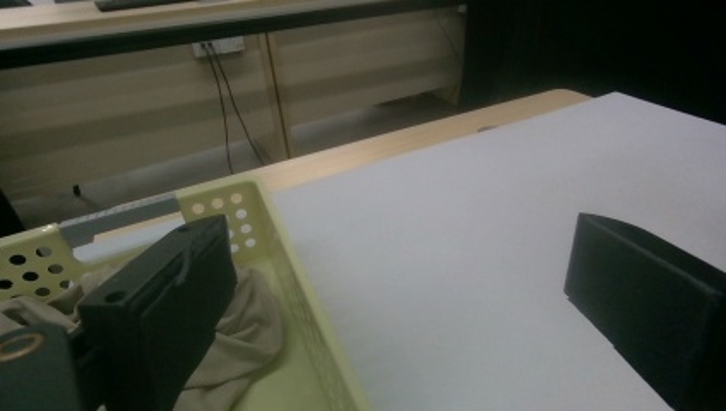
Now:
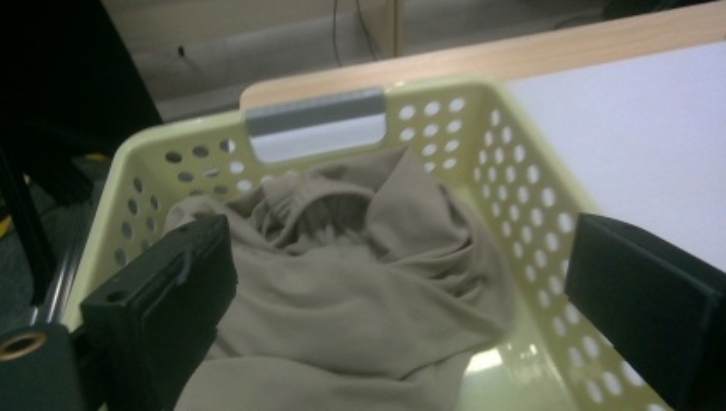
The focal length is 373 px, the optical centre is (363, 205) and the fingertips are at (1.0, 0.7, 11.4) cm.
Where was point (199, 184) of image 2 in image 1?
[19, 288]
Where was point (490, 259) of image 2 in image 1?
[264, 305]
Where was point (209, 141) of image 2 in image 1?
[25, 250]
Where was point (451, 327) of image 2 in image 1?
[223, 359]
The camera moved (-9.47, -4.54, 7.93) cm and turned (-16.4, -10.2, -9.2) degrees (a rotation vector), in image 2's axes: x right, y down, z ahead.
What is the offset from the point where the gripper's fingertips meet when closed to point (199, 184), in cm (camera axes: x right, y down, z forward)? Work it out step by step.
Match in image 1: (19, 288)
Lens distortion: small
Corrected for the turn = (19, 288) rotated by (16.4, 10.2, 9.2) degrees = (126, 133)
Disparity in x = 126 − 199 = -73 px
Pixels from centre = 126 − 363 = -237 px
Depth = (focal length × move right − pixels from centre × move ahead) / disparity = (373 × (-9.47) − (-237) × 7.93) / (-73) = (-3532.31 − (-1879.41)) / (-73) = -1652.9 / (-73) = 22.6 cm
Right of the camera = (x − centre x) × depth / focal length = (199 − 363) × 22.6 / 373 = -9.9 cm
Down from the camera = (y − centre y) × depth / focal length = (184 − 205) × 22.6 / 373 = -1.3 cm
Offset = (right, down, depth) − fingertips = (-9.9, -1.3, 22.6) − (1.0, 0.7, 11.4) = (-10.9, -2.0, 11.2) cm
Would closing now pinch that exact spot? no
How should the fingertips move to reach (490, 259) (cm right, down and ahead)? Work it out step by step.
Match in image 1: (264, 305)
Lens distortion: small
Corrected for the turn = (264, 305) rotated by (16.4, 10.2, 9.2) degrees = (329, 184)
Disparity in x = 329 − 490 = -161 px
Pixels from centre = 329 − 363 = -34 px
Depth = (focal length × move right − pixels from centre × move ahead) / disparity = (373 × (-9.47) − (-34) × 7.93) / (-161) = (-3532.31 − (-269.62)) / (-161) = -3262.69 / (-161) = 20.3 cm
Right of the camera = (x − centre x) × depth / focal length = (490 − 363) × 20.3 / 373 = 6.9 cm
Down from the camera = (y − centre y) × depth / focal length = (259 − 205) × 20.3 / 373 = 2.9 cm
Offset = (right, down, depth) − fingertips = (6.9, 2.9, 20.3) − (1.0, 0.7, 11.4) = (5.9, 2.2, 8.9) cm
Would closing now pinch that exact spot? no
